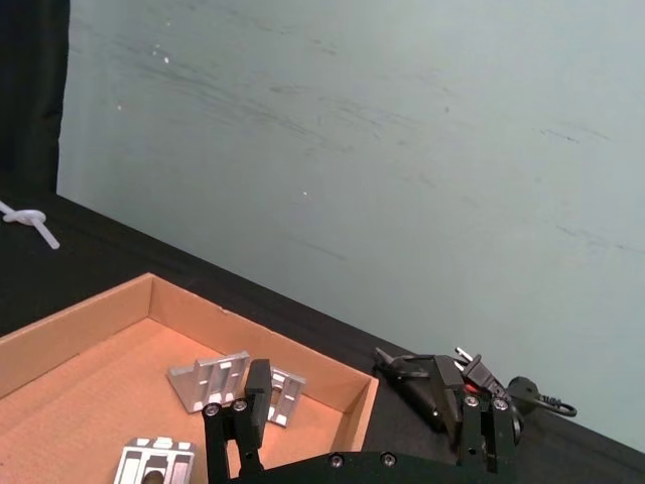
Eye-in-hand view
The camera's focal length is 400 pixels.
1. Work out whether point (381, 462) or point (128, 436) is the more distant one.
point (128, 436)
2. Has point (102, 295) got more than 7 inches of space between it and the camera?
Yes.
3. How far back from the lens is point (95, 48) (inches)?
29.2
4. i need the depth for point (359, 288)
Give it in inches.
28.8
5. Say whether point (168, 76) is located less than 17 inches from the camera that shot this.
No.
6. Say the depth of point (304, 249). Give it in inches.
29.1
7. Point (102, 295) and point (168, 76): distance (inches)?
22.6
